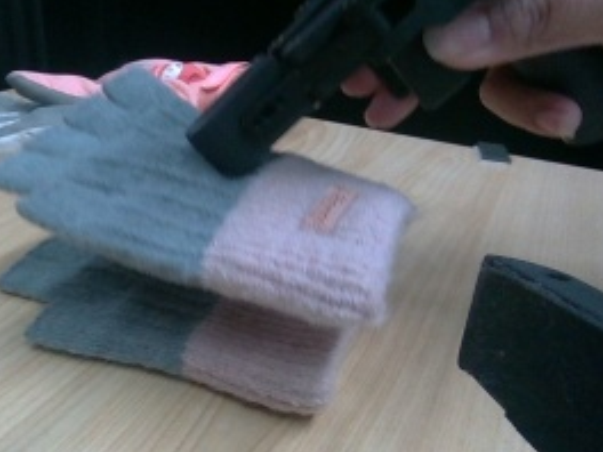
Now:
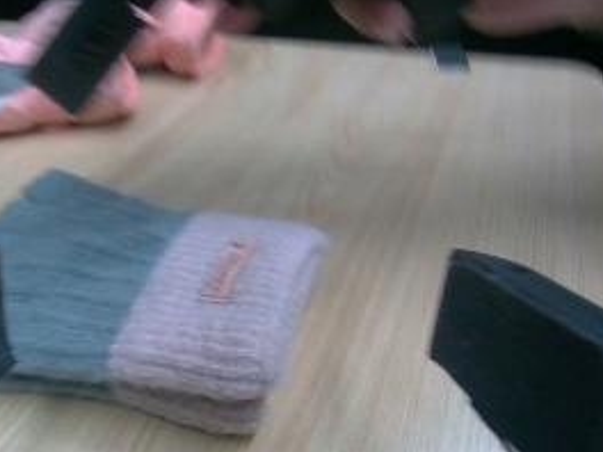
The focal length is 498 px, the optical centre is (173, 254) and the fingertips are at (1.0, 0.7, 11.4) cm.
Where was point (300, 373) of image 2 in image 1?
[356, 381]
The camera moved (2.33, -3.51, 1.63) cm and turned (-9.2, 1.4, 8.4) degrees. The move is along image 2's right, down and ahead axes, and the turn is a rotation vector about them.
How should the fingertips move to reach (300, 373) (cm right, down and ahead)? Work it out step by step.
Same point in image 1: (356, 381)
Lens distortion: small
Without the rotation = (356, 381) rotated by (9.2, -1.4, -8.4) degrees = (349, 272)
Disparity in y = 272 − 373 = -101 px
Pixels from centre = 272 − 254 = 18 px
Depth = (focal length × move down − pixels from centre × move ahead) ÷ disparity = (498 × (-3.51) − 18 × 1.63) ÷ (-101) = (-1747.98 − 29.34) ÷ (-101) = -1777.32 ÷ (-101) = 17.6 cm
Right of the camera = (x − centre x) × depth ÷ focal length = (300 − 173) × 17.6 ÷ 498 = 4.5 cm
Down from the camera = (y − centre y) × depth ÷ focal length = (373 − 254) × 17.6 ÷ 498 = 4.2 cm
Offset = (right, down, depth) − fingertips = (4.5, 4.2, 17.6) − (1.0, 0.7, 11.4) = (3.5, 3.5, 6.2) cm
If I closed now, would that point be between the fingertips? no
